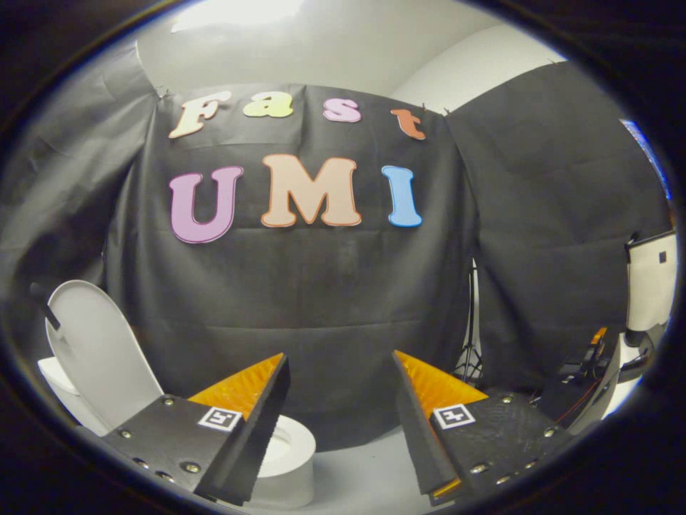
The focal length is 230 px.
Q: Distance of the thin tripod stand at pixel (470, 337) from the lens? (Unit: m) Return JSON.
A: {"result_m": 0.852}
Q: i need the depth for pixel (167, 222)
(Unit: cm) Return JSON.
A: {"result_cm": 68.4}
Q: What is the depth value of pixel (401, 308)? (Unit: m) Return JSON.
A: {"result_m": 0.789}
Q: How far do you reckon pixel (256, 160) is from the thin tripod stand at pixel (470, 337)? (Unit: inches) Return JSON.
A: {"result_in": 47.2}
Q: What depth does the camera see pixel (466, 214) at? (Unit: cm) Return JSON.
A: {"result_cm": 95.4}
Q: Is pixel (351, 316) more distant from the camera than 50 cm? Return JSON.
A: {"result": true}
